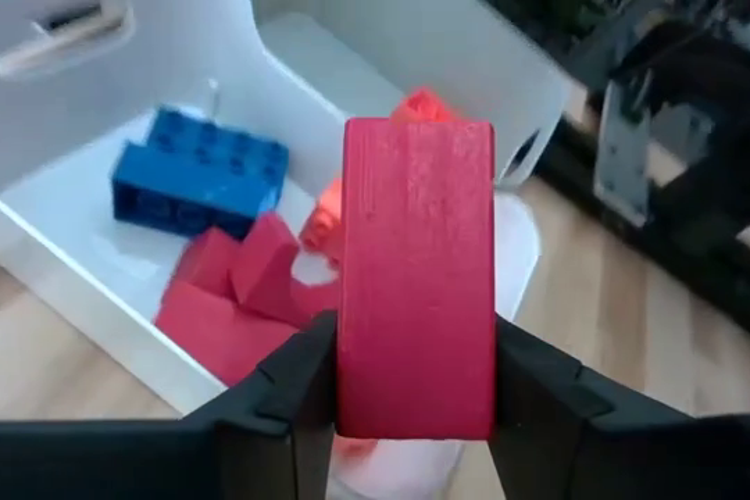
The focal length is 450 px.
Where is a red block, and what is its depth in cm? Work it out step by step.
Position in the image: (417, 278)
Edges: (415, 437), (419, 120)
Size in the image = √((419 − 415)² + (437 − 120)²) = 317 px
Actual size ≈ 5.7 cm
Depth = focal length × actual size ÷ size in the image = 450 × 5.7 ÷ 317 = 8.1 cm
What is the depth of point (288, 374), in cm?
7.2
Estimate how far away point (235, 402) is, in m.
0.063
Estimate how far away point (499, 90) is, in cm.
29.4
